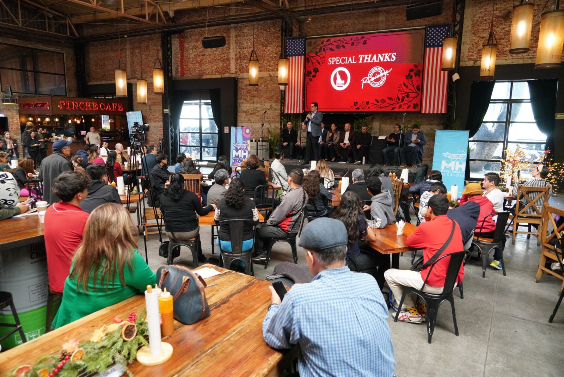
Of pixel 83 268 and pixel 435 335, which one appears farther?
pixel 435 335

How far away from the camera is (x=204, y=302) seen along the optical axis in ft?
5.65

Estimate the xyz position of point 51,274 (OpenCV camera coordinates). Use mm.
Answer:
(-1645, 619, 2510)

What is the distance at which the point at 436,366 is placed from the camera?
107 inches

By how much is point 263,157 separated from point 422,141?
4742 millimetres

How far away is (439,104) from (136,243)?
9481mm

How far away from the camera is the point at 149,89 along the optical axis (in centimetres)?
1434

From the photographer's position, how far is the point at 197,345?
1.54 meters

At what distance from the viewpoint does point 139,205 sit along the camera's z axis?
520 cm

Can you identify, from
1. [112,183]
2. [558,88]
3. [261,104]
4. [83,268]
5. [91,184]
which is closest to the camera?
[83,268]

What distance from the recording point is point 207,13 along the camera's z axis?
12.4 m

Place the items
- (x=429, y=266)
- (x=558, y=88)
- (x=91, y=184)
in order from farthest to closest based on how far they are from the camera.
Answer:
(x=558, y=88) > (x=91, y=184) > (x=429, y=266)

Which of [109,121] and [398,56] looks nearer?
[398,56]

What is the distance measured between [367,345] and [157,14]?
13.8 m

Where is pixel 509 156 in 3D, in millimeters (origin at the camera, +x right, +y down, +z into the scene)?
(4413, -613, 6816)

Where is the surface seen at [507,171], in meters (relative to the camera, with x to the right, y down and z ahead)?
(4.50, -0.34, 7.00)

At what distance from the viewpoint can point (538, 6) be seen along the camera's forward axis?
8.65 meters

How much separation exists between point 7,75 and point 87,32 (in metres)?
3.64

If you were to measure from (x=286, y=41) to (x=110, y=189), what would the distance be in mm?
8800

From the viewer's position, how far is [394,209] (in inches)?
223

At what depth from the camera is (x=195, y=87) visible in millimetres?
13336

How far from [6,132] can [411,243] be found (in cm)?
1447

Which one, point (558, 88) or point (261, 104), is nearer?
point (558, 88)
